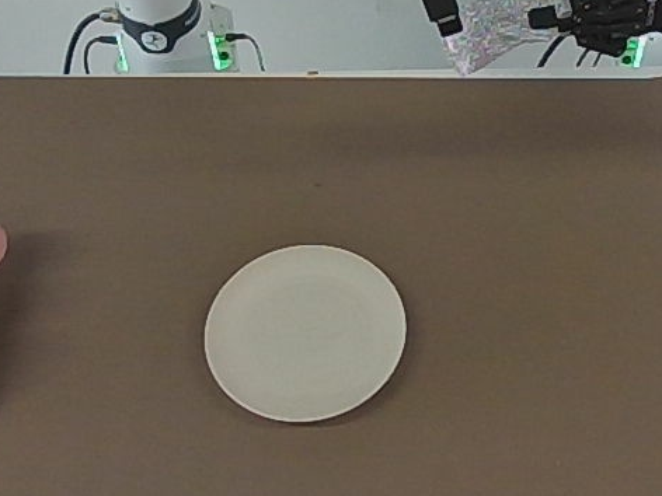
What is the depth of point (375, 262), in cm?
103.4
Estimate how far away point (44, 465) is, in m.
0.903
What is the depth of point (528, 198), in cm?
112.3
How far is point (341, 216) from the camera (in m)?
1.102
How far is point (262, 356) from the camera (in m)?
0.973
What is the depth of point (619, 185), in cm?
114.1
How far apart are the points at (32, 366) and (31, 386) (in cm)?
2.5
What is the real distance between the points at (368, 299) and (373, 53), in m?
1.143
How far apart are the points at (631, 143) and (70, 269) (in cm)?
74.6
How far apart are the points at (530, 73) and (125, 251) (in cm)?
61.2
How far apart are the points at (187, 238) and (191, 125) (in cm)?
19.4
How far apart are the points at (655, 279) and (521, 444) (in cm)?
27.9
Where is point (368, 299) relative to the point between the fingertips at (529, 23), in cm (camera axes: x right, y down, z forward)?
-17.0, 28.0, 18.2
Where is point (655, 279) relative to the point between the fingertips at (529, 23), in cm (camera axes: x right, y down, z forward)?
17.9, 25.9, 21.6
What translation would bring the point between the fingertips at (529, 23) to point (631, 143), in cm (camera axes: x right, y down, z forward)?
18.1, 7.7, 34.6
